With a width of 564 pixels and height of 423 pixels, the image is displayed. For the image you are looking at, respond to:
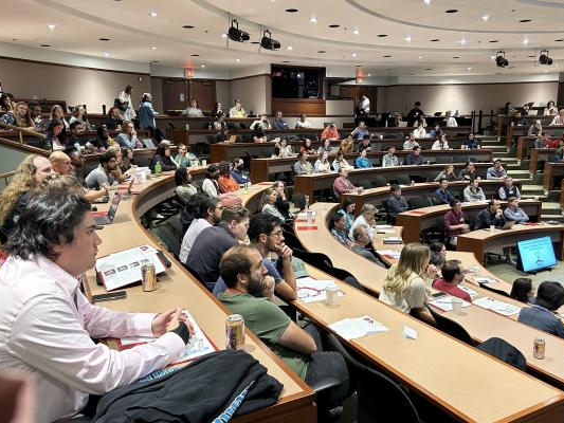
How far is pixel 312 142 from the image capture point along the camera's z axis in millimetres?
13385

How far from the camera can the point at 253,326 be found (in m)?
2.31

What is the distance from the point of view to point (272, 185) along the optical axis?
8517mm

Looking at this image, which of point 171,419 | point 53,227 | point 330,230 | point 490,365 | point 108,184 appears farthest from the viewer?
point 330,230

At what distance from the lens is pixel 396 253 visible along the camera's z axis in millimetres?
6364

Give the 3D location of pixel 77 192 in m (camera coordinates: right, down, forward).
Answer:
(-0.74, -0.07, 1.70)

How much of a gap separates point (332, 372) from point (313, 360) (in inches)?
4.8

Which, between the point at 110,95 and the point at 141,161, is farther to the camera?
the point at 110,95

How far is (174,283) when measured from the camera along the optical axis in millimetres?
2594

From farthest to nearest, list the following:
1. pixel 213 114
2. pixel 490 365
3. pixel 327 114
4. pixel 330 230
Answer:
pixel 327 114 > pixel 213 114 > pixel 330 230 > pixel 490 365

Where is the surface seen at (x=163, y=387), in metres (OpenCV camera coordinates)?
(-0.36, 0.53, 1.42)

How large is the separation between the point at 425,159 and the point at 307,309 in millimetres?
10984

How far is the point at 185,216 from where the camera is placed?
5.36 m

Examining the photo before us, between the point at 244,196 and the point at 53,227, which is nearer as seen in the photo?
the point at 53,227

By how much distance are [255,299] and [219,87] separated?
18.4m

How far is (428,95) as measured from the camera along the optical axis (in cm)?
2096

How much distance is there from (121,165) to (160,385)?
21.5 ft

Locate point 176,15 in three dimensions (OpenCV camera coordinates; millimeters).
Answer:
(-2158, -4011, 9548)

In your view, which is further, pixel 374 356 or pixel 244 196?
pixel 244 196

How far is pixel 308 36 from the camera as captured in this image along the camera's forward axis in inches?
483

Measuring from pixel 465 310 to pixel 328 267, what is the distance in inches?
47.8

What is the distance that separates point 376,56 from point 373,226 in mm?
10339

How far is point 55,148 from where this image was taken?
668 cm
